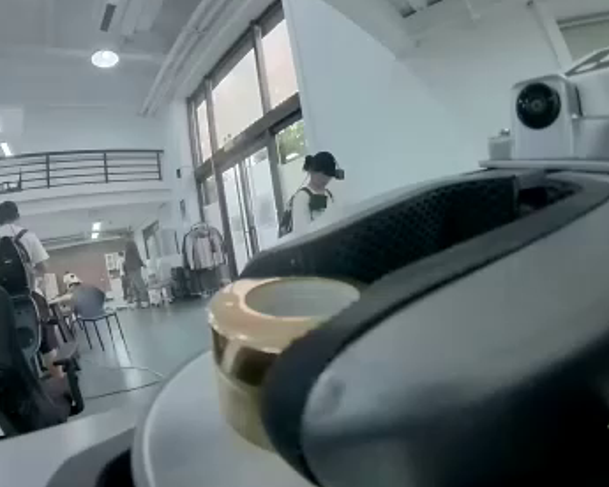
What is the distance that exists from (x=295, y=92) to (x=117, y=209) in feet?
13.567

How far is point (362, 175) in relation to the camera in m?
2.378

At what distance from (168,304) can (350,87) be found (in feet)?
14.981

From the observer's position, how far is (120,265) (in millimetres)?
4561

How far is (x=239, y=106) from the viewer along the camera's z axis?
4.023 meters

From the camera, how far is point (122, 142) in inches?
188.56

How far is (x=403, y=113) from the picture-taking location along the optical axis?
2041mm

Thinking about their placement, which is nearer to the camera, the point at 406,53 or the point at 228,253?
the point at 406,53

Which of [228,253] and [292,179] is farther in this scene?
[228,253]

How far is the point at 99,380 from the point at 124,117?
525.4 centimetres

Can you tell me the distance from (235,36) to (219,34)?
286mm

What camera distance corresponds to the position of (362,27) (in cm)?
157.5

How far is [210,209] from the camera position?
4.866 metres

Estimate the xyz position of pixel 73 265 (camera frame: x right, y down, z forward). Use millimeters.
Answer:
(-4402, 330, 4124)

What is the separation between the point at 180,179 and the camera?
501.0 cm

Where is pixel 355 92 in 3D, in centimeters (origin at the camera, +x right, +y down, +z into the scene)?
(46.9, -140.5, 230.5)

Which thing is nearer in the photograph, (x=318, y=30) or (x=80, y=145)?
(x=318, y=30)
